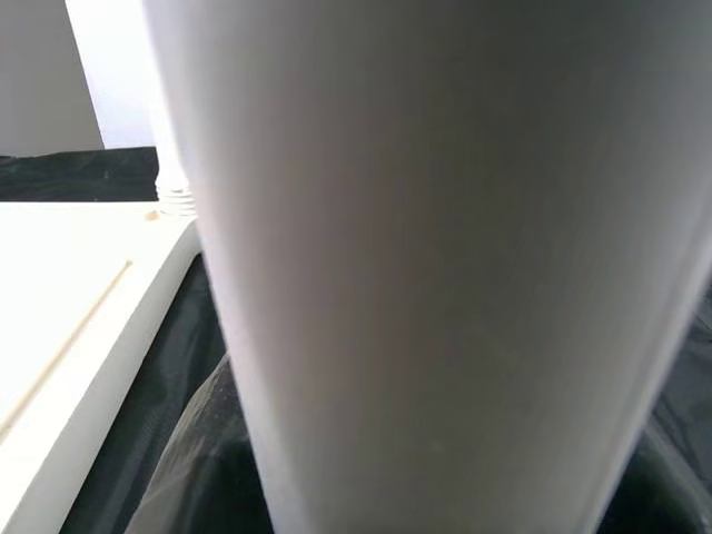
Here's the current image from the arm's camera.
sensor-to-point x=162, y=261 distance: 29.4 centimetres.
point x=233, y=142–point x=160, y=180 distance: 31.6 centimetres.
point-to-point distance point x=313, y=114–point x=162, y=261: 27.8 centimetres.
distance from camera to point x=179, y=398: 22.3 centimetres.
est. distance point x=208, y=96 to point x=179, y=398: 20.6 centimetres.
